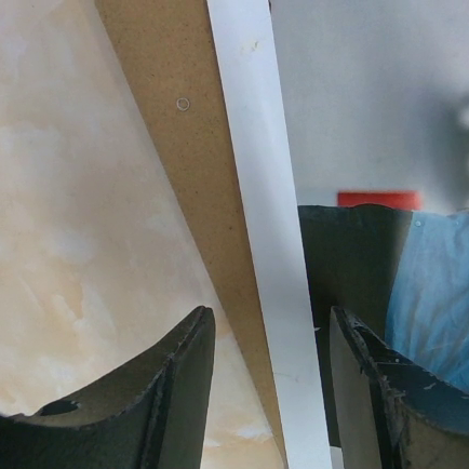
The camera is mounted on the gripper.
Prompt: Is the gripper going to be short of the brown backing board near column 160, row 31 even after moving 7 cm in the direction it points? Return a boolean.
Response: False

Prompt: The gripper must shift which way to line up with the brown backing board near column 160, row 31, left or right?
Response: Left

